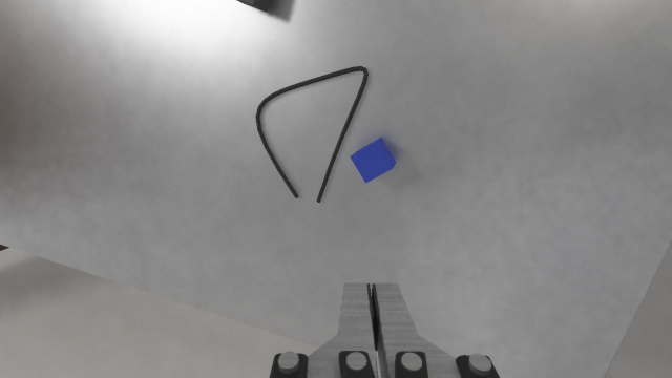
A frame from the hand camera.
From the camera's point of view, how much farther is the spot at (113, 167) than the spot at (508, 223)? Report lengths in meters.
0.140
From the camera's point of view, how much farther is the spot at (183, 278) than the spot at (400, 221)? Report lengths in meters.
0.130
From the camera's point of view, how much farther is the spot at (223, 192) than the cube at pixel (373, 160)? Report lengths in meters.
0.109
